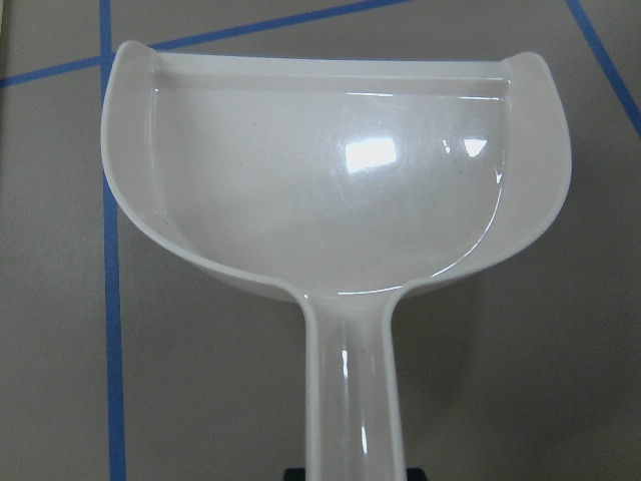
Q: What distance separates pixel (381, 465) from the camera?
A: 0.140 meters
Q: How far are pixel (165, 300) and pixel (546, 271) from each other?
A: 0.253 meters
Q: Find the distance between pixel (213, 43) and the camera.
A: 0.393 meters
Q: Distance, pixel (603, 427) to pixel (213, 43)?
A: 0.394 meters
Q: By how much does the camera's distance to pixel (165, 300) exceed its distance to pixel (603, 427)?
A: 0.048 meters
Q: Calculate the distance from pixel (203, 328) to pixel (381, 465).
A: 0.192 meters
Q: I want to know how far pixel (203, 328) is from the camera.
A: 0.306 meters
Q: So how far away from us is pixel (546, 271) in this picture?
A: 0.302 meters
